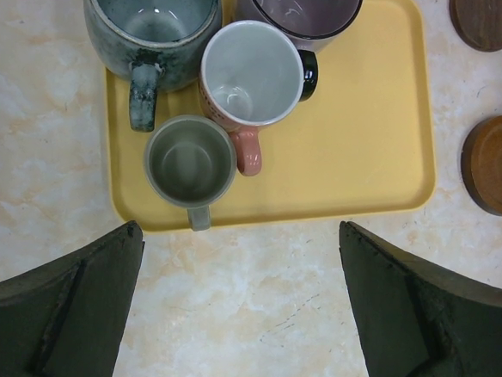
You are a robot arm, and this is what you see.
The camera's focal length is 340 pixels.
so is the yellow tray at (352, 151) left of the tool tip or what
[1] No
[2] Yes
1
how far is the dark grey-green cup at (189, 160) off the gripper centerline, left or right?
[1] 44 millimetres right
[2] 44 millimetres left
2
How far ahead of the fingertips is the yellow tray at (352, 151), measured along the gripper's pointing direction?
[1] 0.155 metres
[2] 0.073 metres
1
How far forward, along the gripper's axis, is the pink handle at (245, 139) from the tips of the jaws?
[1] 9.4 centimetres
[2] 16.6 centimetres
1
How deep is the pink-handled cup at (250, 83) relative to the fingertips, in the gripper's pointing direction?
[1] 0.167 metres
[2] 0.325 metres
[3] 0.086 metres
1
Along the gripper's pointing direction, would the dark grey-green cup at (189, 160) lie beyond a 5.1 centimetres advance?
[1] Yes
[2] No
1
